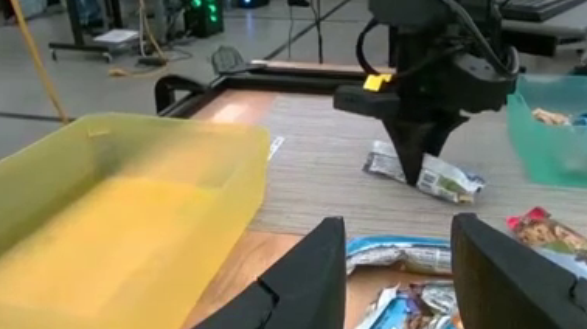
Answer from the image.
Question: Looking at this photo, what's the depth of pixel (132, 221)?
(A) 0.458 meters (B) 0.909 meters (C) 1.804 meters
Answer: (A) 0.458 meters

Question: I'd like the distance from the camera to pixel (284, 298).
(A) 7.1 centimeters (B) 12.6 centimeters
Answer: (A) 7.1 centimeters

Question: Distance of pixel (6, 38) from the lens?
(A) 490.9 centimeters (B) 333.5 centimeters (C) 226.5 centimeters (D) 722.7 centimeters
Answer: (A) 490.9 centimeters

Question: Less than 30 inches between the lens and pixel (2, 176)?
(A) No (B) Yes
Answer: (B) Yes

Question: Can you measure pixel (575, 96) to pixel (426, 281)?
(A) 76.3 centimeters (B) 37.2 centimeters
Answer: (B) 37.2 centimeters

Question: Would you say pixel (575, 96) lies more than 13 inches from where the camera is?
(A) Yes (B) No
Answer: (A) Yes

